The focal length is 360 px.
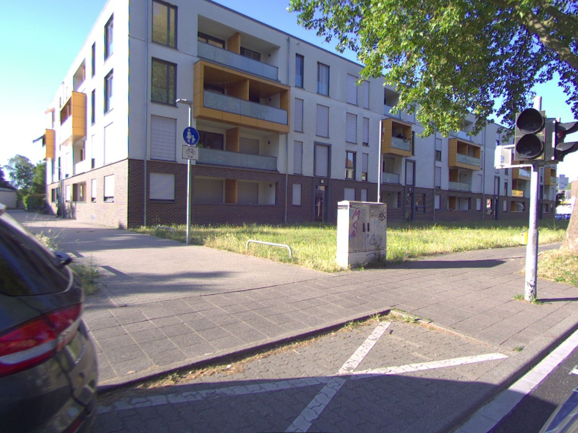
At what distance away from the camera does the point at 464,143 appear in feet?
133

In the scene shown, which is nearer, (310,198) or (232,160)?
(232,160)

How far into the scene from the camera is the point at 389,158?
3437 cm

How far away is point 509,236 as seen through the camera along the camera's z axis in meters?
15.6

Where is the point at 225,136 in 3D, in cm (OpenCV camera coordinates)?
(-416, -506, 2348)

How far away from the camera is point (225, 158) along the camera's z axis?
2184 cm

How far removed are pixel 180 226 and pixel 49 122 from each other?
34237 mm

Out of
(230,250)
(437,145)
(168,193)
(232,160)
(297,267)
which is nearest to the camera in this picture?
(297,267)

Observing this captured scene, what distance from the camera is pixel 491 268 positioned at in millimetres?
8425

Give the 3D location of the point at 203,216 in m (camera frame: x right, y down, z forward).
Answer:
(-4.92, 0.00, 20.81)

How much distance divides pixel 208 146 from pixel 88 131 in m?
8.39

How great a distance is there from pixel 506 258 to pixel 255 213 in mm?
15706

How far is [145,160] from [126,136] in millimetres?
1396

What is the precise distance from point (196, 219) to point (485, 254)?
15035mm

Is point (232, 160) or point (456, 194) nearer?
point (232, 160)

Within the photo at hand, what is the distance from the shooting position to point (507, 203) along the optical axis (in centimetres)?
4982

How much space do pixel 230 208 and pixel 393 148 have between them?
1626cm

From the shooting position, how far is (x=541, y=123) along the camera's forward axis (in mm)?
5519

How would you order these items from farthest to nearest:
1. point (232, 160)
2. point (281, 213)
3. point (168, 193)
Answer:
point (281, 213) → point (232, 160) → point (168, 193)

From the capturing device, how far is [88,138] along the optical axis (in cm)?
2545

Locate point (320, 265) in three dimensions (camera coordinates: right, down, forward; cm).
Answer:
(69, 102, 780)

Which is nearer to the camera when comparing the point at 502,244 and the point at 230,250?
the point at 230,250

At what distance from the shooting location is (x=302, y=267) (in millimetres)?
7562
